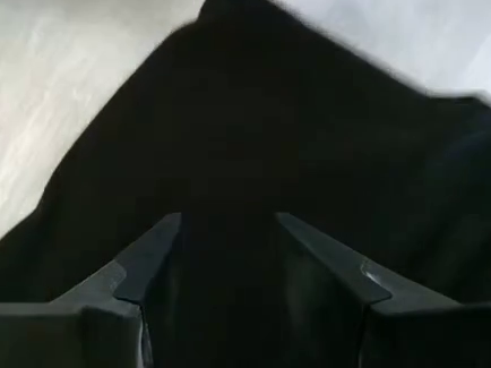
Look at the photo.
**Please estimate how far the black garment at [253, 120] lies ahead of the gripper tips along its pointing axis. Answer in a sentence.**
In the pointing direction, the distance still to close between the jaws and the black garment at [253, 120] is 0.114 m.

**gripper has to go left to reach the black garment at [253, 120]?**
Nope

**How far do you have to raise or lower the gripper, in its own frame, to point straight at the black garment at [253, 120]? Answer in a sentence.**
In tool coordinates, the vertical delta from the gripper's pointing axis to the black garment at [253, 120] is 0.008 m up.

